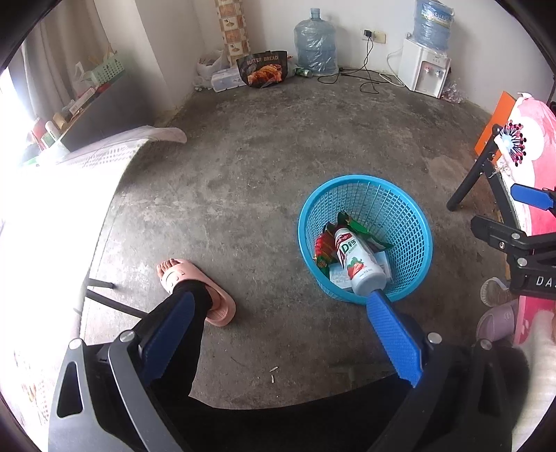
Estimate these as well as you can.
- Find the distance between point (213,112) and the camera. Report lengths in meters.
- approximately 0.974 meters
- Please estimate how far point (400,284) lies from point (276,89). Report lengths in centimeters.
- approximately 118.2 centimeters
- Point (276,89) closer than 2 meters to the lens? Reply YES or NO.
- YES
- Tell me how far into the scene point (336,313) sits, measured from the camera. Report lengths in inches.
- approximately 19.7 inches
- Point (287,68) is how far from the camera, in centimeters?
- approximately 98.7 centimeters
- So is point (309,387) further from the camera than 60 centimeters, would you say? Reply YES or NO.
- NO
